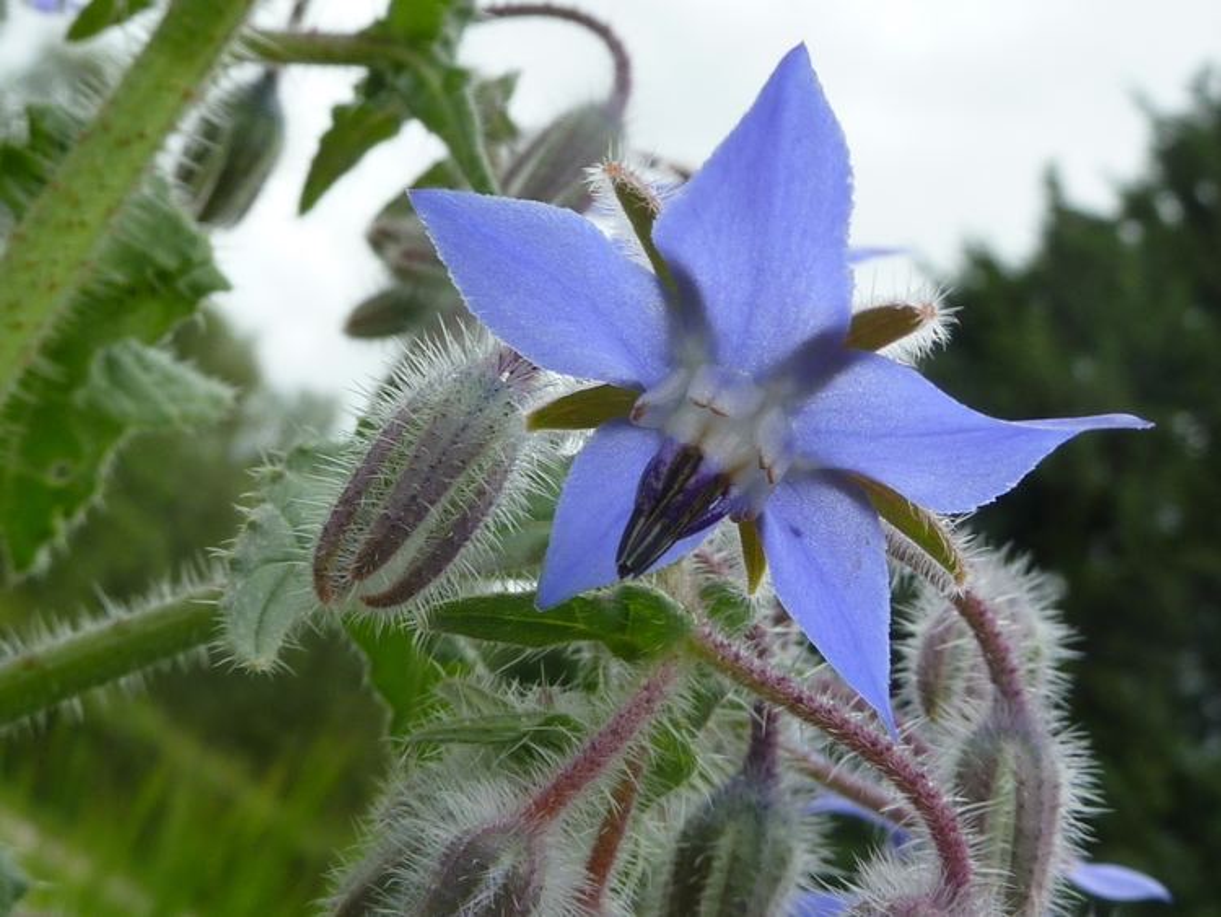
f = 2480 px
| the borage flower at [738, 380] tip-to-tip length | 2.5 cm |
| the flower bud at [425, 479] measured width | 0.5 cm |
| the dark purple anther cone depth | 9.1 cm |
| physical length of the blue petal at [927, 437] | 1.3 cm |
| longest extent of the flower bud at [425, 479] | 1.2 cm |
